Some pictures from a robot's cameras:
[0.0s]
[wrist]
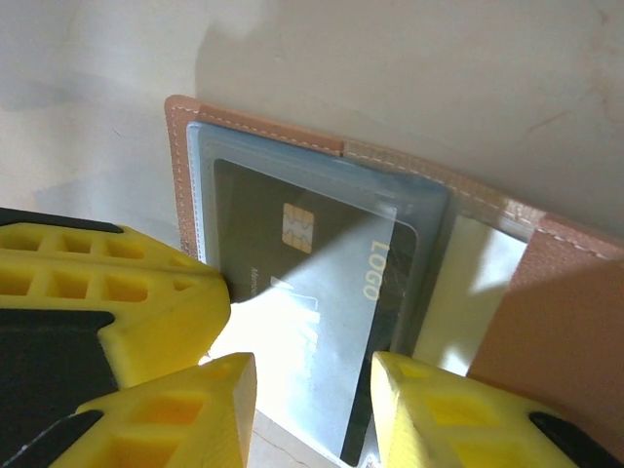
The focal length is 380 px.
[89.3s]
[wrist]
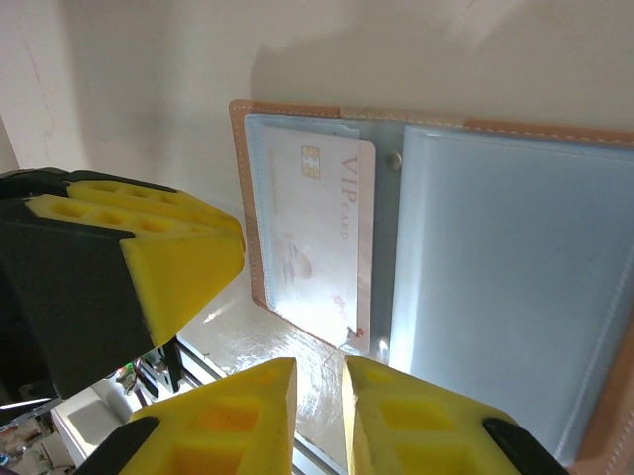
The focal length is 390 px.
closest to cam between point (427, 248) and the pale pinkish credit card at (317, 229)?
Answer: point (427, 248)
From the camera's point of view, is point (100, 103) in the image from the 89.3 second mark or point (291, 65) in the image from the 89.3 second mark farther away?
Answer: point (100, 103) in the image from the 89.3 second mark
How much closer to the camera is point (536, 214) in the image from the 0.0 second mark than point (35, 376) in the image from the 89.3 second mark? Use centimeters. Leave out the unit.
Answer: 5.4
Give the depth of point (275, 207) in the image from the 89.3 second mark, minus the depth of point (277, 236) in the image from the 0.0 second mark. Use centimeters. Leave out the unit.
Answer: 6.5
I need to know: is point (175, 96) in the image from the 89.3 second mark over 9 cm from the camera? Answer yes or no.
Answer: yes
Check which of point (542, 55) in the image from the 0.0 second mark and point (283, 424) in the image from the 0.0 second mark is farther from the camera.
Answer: point (283, 424) in the image from the 0.0 second mark
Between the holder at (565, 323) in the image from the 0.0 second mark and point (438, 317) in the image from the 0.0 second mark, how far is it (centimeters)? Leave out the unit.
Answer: 2.7
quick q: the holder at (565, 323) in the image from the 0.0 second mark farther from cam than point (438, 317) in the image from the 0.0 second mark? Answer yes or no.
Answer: no
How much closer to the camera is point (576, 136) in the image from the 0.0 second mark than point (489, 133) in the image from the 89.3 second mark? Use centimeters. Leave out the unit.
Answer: 3.7
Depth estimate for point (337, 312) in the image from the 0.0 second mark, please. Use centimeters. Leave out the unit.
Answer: 9.3
